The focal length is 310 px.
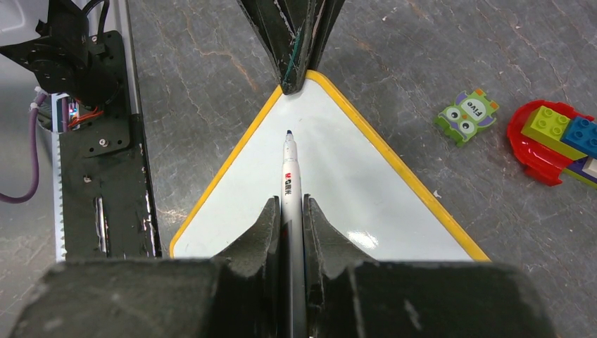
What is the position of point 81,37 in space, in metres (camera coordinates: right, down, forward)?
(-0.244, -0.149, 0.340)

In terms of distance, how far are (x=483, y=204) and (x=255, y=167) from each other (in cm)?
29.1

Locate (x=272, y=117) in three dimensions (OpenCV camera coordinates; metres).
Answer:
(-0.018, -0.039, 0.225)

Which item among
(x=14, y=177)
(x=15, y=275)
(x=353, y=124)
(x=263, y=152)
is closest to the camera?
(x=353, y=124)

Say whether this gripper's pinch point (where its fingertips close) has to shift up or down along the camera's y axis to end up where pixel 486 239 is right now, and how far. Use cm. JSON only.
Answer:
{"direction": "down", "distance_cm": 6.6}

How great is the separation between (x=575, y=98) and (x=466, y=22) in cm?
17.3

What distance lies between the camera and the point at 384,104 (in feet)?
1.35

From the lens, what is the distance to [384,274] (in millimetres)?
33

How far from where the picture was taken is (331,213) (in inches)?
8.30

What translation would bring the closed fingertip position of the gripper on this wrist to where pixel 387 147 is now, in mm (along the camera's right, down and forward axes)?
(56, -30, 32)

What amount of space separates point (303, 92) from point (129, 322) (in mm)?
193

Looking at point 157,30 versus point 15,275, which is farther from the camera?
point 157,30

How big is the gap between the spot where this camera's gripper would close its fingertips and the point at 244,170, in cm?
11.0

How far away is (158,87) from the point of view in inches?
17.44

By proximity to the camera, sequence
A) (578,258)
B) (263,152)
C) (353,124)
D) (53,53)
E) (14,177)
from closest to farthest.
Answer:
(353,124)
(263,152)
(53,53)
(578,258)
(14,177)

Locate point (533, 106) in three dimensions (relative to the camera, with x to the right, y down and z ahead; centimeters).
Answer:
(28.6, -7.7, 36.4)

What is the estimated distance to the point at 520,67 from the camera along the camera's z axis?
41.1 centimetres

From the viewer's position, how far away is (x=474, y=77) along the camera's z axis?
41.2cm

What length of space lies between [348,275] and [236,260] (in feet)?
0.15

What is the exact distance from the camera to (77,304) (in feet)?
0.10

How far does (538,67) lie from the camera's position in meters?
0.41

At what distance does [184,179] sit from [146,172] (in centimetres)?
5.5

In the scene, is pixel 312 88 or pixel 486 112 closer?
pixel 312 88

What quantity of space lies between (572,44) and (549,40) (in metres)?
0.03

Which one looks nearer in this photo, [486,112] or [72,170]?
[486,112]

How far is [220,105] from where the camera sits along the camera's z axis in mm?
427

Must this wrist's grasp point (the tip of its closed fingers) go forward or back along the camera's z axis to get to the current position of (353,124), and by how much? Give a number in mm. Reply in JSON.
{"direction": "forward", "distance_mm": 42}
